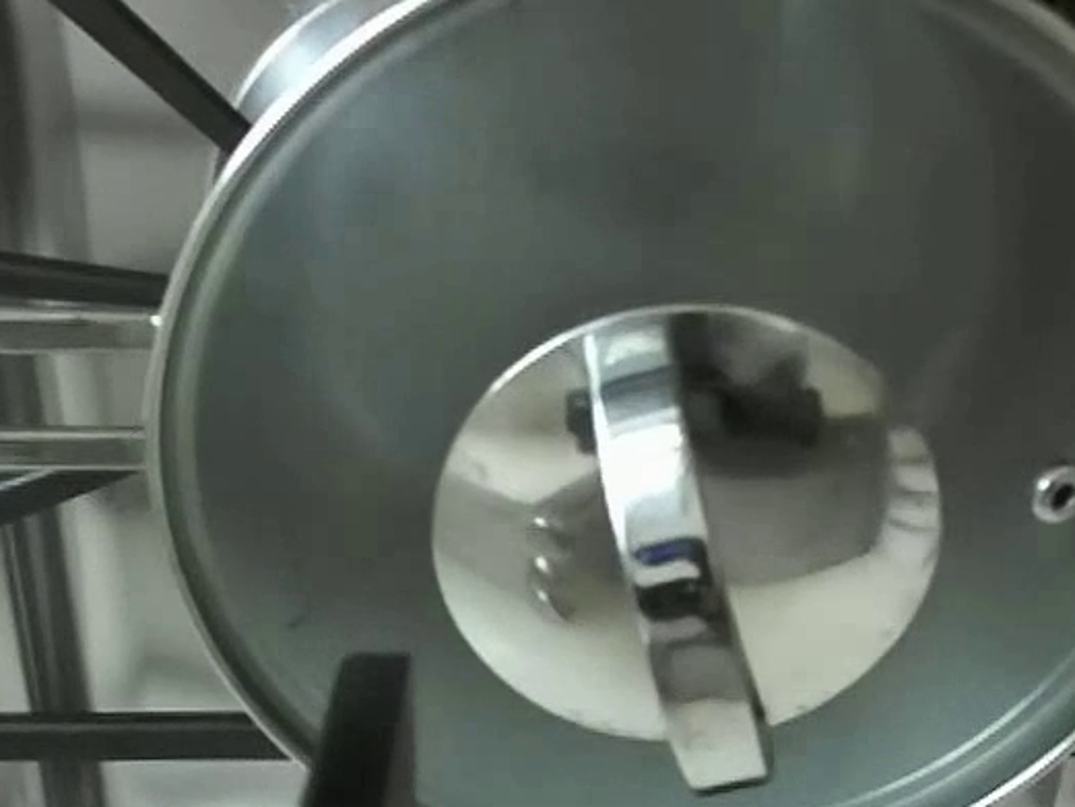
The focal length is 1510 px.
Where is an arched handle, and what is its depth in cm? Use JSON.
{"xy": [634, 372], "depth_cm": 21.1}
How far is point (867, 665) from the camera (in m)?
0.25
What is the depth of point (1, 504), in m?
0.36
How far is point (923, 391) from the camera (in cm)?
22.4
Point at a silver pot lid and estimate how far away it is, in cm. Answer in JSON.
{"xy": [706, 197], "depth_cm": 20.9}
